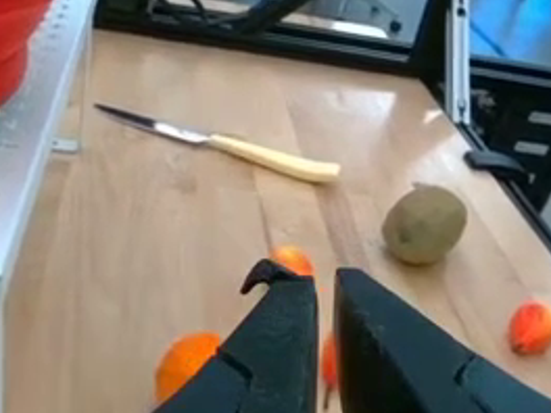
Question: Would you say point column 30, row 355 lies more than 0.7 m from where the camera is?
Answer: nope

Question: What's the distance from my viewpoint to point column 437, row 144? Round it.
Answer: 0.67 m

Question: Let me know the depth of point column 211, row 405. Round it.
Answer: 0.06 m

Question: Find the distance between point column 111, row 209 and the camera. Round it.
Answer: 0.46 m

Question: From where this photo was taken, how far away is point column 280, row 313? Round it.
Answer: 0.09 m

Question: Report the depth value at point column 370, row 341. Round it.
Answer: 0.08 m

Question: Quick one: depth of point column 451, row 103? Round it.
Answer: 0.75 m

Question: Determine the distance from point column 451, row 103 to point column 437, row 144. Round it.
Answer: 0.11 m

